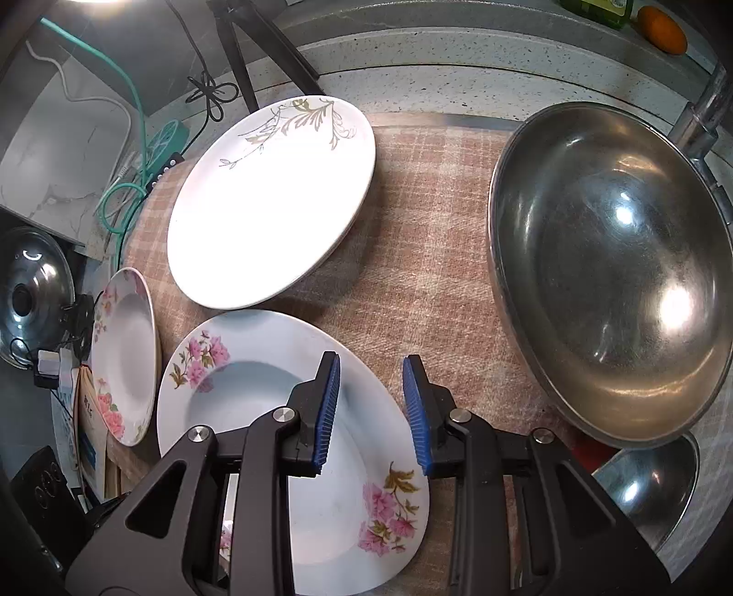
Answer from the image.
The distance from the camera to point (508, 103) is 8.0 inches.
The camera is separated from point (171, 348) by 7.9 inches.
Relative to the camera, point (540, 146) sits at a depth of 3.5 inches.
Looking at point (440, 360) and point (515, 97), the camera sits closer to point (440, 360).
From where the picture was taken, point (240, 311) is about 6.1 inches away.
